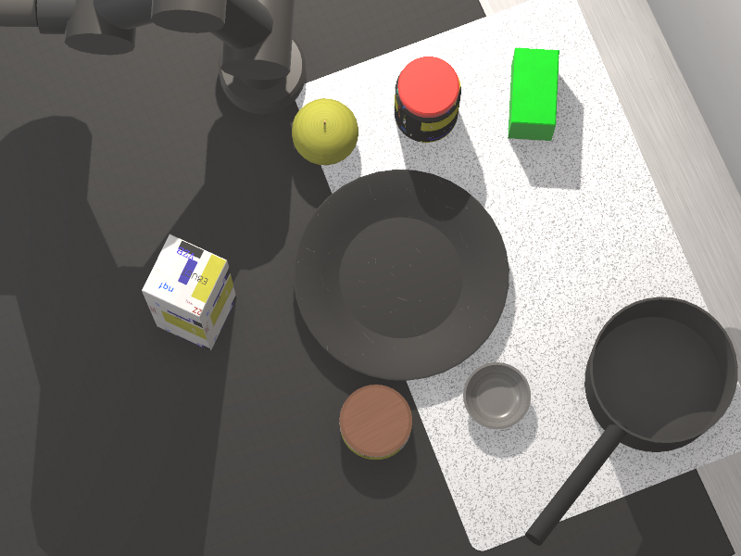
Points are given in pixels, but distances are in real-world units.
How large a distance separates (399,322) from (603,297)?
0.245m

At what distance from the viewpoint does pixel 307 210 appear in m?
2.885

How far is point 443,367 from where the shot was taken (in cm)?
282.2

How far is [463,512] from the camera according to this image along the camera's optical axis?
2809 mm

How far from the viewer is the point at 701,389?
9.308 ft

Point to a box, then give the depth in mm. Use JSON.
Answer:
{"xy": [190, 292], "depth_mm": 2648}

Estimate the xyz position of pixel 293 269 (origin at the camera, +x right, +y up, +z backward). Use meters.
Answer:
(-0.093, 0.011, -2.870)

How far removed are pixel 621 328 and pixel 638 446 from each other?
0.148 metres

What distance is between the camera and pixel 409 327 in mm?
2851

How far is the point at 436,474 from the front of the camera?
2.819 m

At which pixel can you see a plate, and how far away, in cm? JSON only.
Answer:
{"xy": [401, 274], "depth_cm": 286.4}

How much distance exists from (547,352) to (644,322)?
12.0 cm

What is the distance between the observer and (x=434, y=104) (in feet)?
9.156

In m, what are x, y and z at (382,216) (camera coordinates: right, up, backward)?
(0.014, 0.074, -2.878)

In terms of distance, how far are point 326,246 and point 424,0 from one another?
0.335m

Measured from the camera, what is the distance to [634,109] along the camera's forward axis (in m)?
3.556
